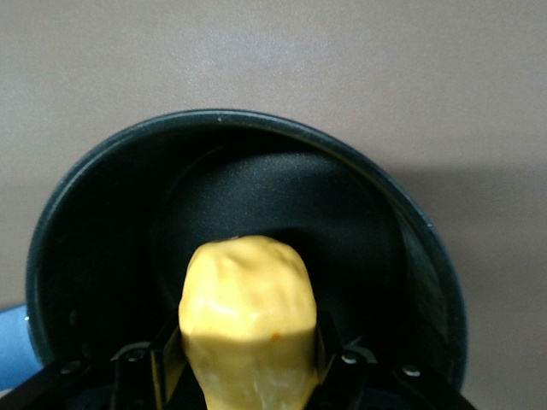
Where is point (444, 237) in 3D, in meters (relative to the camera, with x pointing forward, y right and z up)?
(0.185, 0.095, -0.017)

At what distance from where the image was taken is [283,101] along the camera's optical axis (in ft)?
0.605

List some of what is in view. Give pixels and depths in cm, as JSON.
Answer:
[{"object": "lumpy yellow potato", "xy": [245, 329], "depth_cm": 11.9}]

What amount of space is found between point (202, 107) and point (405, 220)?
0.133 metres

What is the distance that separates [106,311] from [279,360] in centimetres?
10.2

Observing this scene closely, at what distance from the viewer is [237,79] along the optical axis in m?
0.186

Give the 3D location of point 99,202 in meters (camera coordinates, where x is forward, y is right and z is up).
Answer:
(0.145, -0.078, 0.002)

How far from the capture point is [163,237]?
0.688 ft

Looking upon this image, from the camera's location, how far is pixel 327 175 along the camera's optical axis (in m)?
0.189

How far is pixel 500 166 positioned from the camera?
17.3 cm

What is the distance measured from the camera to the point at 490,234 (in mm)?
181

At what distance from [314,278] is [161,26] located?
0.173m

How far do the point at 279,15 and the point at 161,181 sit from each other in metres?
0.111

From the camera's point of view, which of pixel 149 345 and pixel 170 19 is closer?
pixel 149 345

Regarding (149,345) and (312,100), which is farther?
(312,100)

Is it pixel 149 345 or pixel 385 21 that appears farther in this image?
pixel 385 21

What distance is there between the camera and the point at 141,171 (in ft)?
0.505

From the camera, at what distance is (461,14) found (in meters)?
0.161
